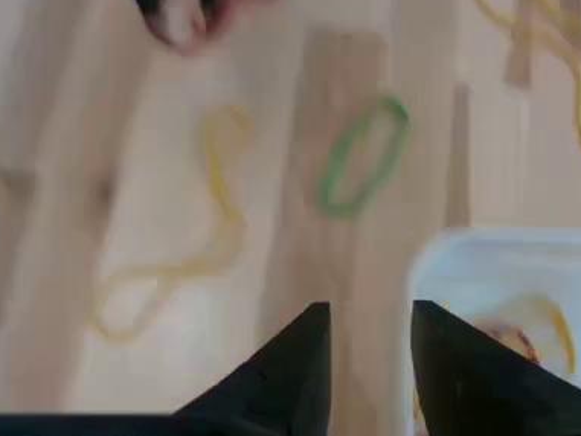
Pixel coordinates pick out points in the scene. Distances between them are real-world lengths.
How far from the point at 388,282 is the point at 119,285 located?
0.140 meters

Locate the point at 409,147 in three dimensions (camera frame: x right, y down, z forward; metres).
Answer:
(0.067, -0.040, 0.274)

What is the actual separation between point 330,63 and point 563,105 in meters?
0.137

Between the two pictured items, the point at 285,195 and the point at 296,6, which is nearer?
the point at 285,195

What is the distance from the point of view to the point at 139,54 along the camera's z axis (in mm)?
300

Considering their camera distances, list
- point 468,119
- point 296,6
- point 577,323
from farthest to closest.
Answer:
1. point 296,6
2. point 468,119
3. point 577,323

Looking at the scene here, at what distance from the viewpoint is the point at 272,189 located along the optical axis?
0.272 m

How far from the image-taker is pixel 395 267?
0.256 metres

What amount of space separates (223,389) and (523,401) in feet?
0.130

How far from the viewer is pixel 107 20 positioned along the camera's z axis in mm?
308

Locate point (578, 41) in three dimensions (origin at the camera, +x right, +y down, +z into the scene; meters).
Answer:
(0.173, -0.106, 0.285)

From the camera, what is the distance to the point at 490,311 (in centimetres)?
24.4

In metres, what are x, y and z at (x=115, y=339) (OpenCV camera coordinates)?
(-0.088, 0.062, 0.255)

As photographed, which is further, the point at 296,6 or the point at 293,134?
the point at 296,6

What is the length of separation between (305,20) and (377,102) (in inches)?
2.69

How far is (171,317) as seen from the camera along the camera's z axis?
25.7 cm

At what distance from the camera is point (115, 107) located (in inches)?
11.48

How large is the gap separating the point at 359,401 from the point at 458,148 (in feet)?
0.482

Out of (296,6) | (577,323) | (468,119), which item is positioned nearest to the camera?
(577,323)

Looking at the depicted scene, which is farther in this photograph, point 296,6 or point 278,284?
point 296,6

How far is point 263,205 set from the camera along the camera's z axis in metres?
0.270

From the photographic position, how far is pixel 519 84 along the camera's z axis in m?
0.280

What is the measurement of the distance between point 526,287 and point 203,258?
0.169 metres
